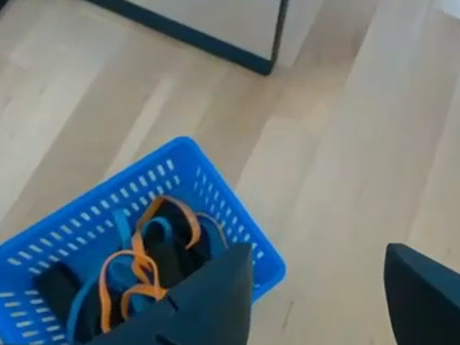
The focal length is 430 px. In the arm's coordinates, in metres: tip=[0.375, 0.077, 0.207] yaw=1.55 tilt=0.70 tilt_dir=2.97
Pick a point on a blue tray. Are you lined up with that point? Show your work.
Blue tray: pixel (114, 264)
Spot straight below the gripper: (256, 314)
Gap right in the image: about -0.097 m
Gap up in the image: about 0.029 m
Image right, in the arm's axes = (cos(yaw), sin(yaw)) = (cos(1.55), sin(1.55)) = (0.021, 1.000)
Image up, in the arm's axes = (-sin(yaw), cos(yaw)) = (-1.000, 0.021)
Move = gap right * image right + gap up * image up = -0.097 * (0.021, 1.000) + 0.029 * (-1.000, 0.021) = (-0.031, -0.096) m
Target = tip + move = (0.375, 0.077) + (-0.031, -0.096) = (0.344, -0.019) m
Length of the move = sqrt((-0.031)^2 + (-0.096)^2) = 0.101 m
Lined up (within 0.02 m)? 0.101 >= 0.02, so no
